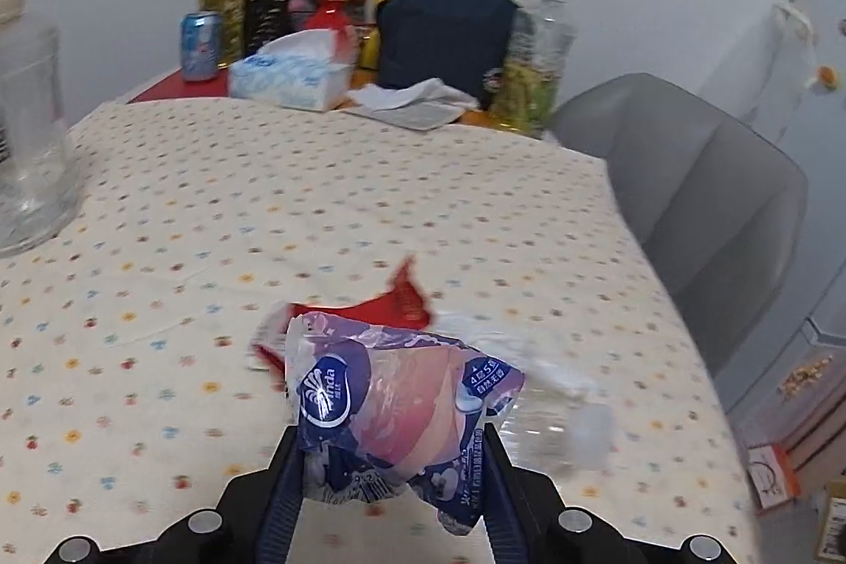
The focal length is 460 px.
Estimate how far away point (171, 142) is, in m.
0.425
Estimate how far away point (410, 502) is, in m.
0.197
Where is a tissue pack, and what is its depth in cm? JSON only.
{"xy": [393, 410], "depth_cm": 11.7}
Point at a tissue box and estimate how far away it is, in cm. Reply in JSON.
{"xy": [311, 84], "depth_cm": 49.1}
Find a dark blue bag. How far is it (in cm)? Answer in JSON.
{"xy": [434, 31], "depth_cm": 56.5}
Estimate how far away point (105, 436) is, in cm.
19.0
